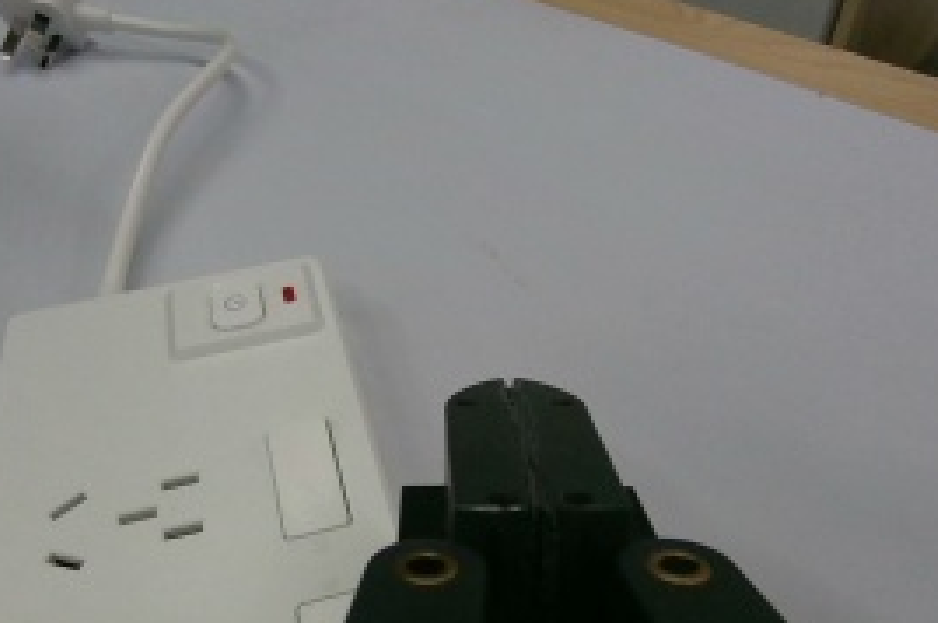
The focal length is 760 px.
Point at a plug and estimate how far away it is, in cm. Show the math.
Position in the image: (33, 12)
Edge pixels: (8, 22), (85, 22)
Apparent span = 85 − 8 = 77 px
True span ≈ 3.7 cm
Distance = focal length × true span ÷ apparent span = 760 × 3.7 ÷ 77 = 36.5 cm
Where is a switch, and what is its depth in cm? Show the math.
Position in the image: (302, 449)
Edge pixels: (277, 484), (339, 471)
Apparent span = √((339 − 277)² + (484 − 471)²) = 63 px
True span ≈ 1.3 cm
Distance = focal length × true span ÷ apparent span = 760 × 1.3 ÷ 63 = 15.7 cm
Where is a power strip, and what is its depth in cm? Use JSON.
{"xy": [183, 512], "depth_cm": 15.4}
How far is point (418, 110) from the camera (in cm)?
31.8
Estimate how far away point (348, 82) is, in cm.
33.6
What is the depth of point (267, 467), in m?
0.161
